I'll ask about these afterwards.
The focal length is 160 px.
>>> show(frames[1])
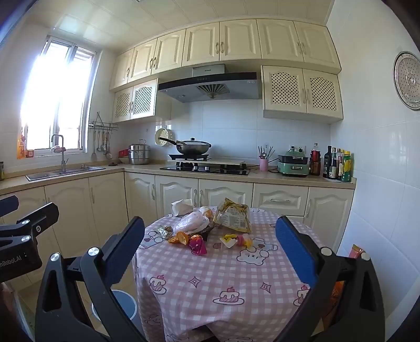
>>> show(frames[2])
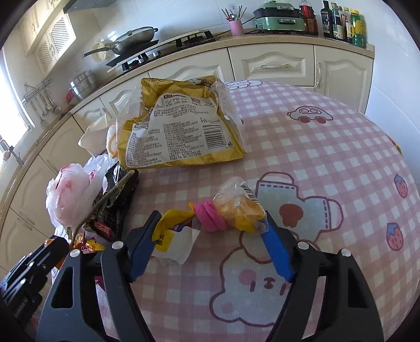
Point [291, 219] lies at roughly 0.12m from the camera.
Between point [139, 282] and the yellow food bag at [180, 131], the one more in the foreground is point [139, 282].
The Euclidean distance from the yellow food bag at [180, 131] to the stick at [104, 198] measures 0.10m.
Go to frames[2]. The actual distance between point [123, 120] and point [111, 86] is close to 0.89m.
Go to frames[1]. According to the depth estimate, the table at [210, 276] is 0.29m from the camera.
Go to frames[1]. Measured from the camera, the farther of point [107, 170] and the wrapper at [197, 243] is point [107, 170].
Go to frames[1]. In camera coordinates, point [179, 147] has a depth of 1.48m.
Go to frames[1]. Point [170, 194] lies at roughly 1.33m from the camera.
